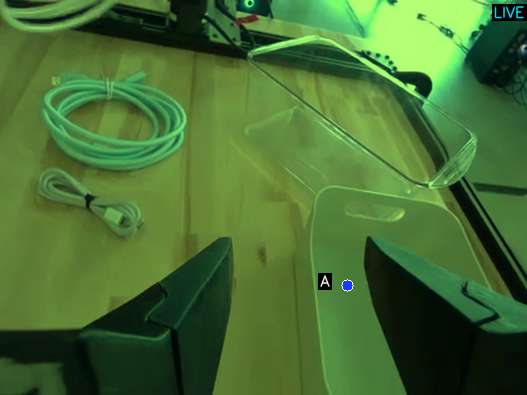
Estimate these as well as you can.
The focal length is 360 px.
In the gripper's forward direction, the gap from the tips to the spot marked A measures 189 mm.
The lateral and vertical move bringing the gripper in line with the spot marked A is 59 mm right and 140 mm down.
